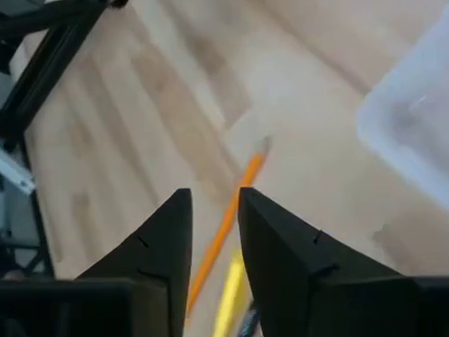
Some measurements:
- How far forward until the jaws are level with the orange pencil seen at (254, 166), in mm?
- The gripper's remaining advance to be level with the orange pencil seen at (254, 166) is 153 millimeters.
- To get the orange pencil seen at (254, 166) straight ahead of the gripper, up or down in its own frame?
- For pointing at the orange pencil seen at (254, 166), the required vertical shift in the gripper frame is down.
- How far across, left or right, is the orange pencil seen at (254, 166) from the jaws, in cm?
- The off-center distance of the orange pencil seen at (254, 166) from the gripper centerline is 4.0 centimeters right.
